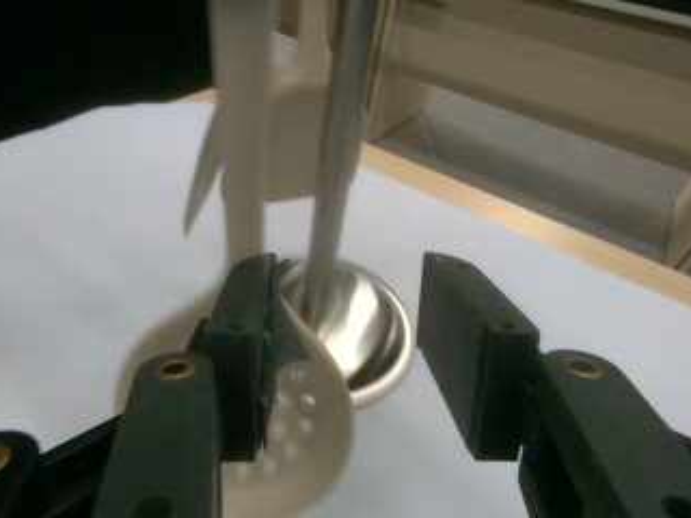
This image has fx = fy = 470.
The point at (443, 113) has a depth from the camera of 234.5 cm.
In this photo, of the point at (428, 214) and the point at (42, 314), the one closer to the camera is the point at (42, 314).
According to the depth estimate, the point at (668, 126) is 145.2 cm from the camera.
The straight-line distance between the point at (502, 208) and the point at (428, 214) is 11.4 cm.
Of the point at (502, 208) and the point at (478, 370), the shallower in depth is the point at (478, 370).
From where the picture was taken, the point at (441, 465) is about 27.8 cm away.
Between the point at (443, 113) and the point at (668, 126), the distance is 105.9 cm.
